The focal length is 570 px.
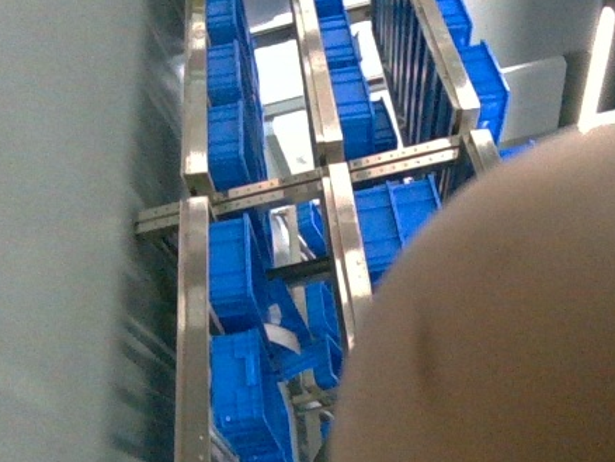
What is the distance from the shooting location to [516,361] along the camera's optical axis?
60mm

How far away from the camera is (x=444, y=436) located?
6.4cm

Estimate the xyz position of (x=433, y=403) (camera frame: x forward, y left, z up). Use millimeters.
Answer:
(66, -15, -21)

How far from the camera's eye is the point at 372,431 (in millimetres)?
75

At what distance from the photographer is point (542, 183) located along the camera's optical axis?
7.0 centimetres

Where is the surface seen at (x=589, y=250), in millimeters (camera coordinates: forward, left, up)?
(61, -32, -2)

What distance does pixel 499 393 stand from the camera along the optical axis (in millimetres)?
60

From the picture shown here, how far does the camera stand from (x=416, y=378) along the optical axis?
0.229ft

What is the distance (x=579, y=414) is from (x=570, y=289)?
0.013m

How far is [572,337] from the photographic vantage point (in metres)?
0.058

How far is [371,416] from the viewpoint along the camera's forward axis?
0.076 meters

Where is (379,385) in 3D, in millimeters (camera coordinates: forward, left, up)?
(76, -10, -21)

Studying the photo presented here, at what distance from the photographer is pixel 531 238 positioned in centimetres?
6.6
